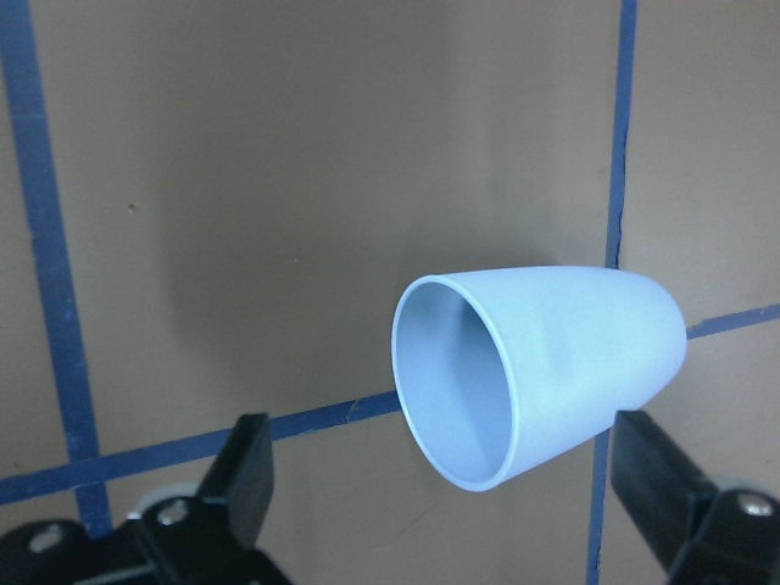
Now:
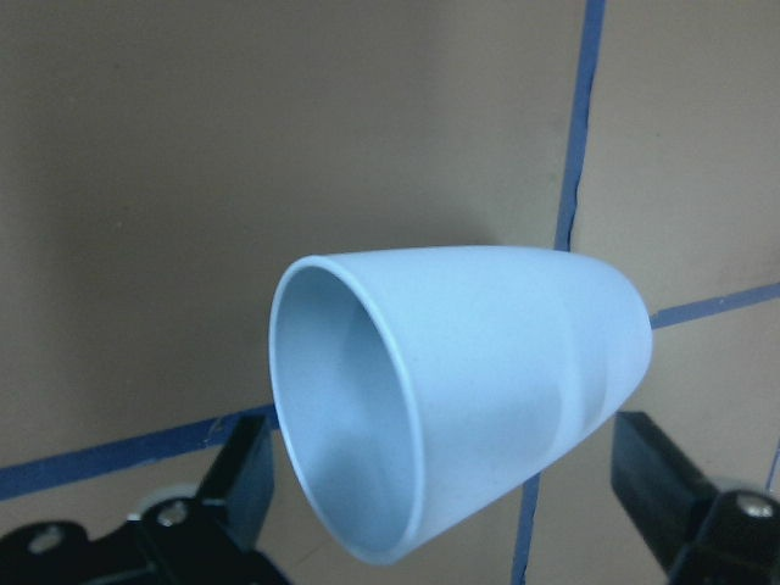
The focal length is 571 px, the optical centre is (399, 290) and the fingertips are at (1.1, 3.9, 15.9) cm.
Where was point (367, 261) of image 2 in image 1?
[473, 277]
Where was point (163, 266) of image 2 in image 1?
[321, 287]
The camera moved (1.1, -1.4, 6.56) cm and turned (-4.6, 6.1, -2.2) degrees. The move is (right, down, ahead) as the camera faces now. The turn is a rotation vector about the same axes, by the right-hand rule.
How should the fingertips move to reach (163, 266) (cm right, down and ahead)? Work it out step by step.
Match in image 1: (321, 287)
Lens distortion: small
Without the rotation = (321, 287) rotated by (4.6, -6.1, 2.2) degrees = (259, 236)
Parallax in x = 259 - 163 = 96 px
Pixels from centre = 259 - 399 = -140 px
Depth = (focal length × move right - pixels from centre × move ahead) / parallax = (571 × 1.1 - (-140) × 6.56) / 96 = (628.1 - (-918.4)) / 96 = 1546.5 / 96 = 16.1 cm
Right of the camera = (x - centre x) × depth / focal length = (163 - 399) × 16.1 / 571 = -6.7 cm
Down from the camera = (y - centre y) × depth / focal length = (266 - 290) × 16.1 / 571 = -0.7 cm
From the fingertips = (right, down, depth) - fingertips = (-6.7, -0.7, 16.1) - (1.1, 3.9, 15.9) = (-7.8, -4.6, 0.2) cm
If I closed now, would that point be between the fingertips? no
